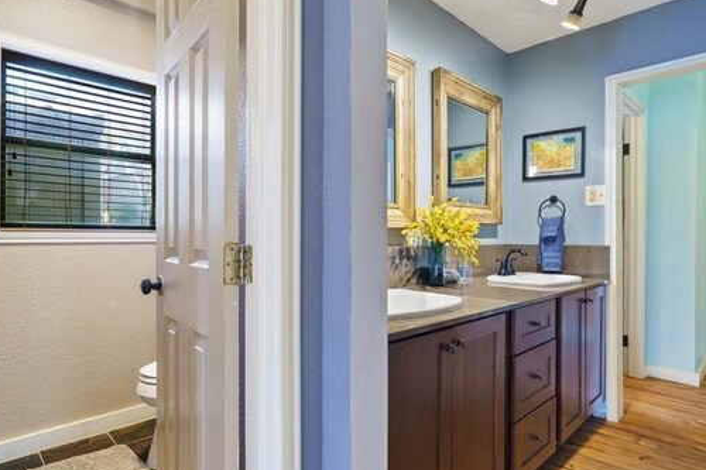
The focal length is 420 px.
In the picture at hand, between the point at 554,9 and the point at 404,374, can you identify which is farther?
the point at 554,9

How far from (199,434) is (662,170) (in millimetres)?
3554

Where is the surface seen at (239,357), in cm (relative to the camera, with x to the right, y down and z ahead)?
(-24, 26, 89)

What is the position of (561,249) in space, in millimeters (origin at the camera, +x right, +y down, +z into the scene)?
(1249, 82, 2543)

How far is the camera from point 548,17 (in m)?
2.42

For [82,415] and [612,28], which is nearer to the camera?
[82,415]

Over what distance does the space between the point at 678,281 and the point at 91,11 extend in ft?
13.2

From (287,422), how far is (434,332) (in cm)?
52

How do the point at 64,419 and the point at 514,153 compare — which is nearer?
the point at 64,419

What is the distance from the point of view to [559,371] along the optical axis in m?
1.92

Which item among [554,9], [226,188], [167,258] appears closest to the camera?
[226,188]

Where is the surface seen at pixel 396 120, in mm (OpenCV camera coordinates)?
(207, -555, 2017)

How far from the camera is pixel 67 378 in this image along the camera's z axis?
2022 mm

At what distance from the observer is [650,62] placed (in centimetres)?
234

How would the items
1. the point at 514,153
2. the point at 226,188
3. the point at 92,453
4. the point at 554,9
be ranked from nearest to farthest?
the point at 226,188
the point at 92,453
the point at 554,9
the point at 514,153

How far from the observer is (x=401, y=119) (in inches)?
80.2

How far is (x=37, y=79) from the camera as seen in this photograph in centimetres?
197

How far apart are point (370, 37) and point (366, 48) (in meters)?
0.03

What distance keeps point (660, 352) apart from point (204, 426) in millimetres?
3383

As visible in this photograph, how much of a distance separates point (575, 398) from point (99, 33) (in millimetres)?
3022

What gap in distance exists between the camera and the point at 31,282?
1916 mm

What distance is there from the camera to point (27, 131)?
6.44 ft

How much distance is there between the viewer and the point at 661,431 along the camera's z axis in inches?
91.3
